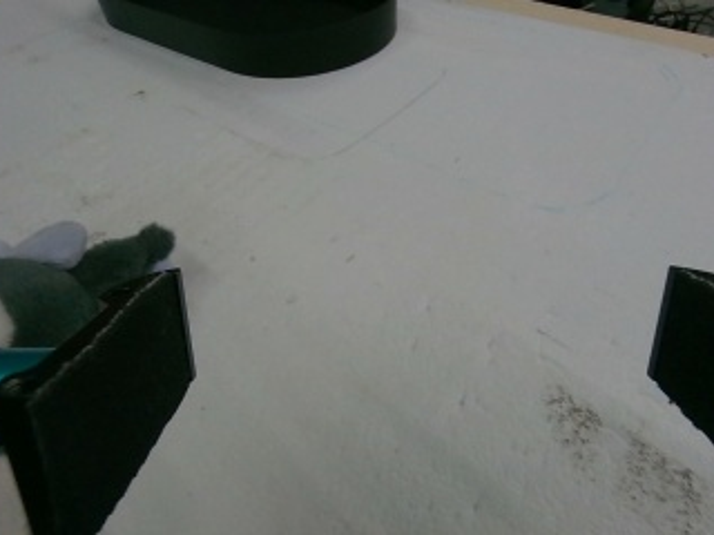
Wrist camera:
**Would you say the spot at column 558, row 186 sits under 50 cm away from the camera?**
yes

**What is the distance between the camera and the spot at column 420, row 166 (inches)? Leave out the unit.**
10.1

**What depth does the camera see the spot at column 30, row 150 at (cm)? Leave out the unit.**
29.7

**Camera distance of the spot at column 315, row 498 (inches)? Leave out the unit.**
5.8

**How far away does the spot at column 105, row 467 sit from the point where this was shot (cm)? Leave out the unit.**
6.6

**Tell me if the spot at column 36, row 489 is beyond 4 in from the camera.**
no

